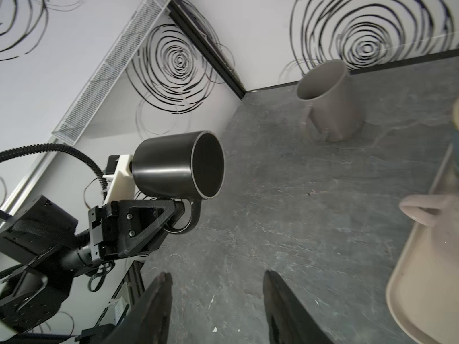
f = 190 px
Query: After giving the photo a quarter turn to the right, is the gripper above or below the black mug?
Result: below
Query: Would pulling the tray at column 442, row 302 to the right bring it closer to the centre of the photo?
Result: no
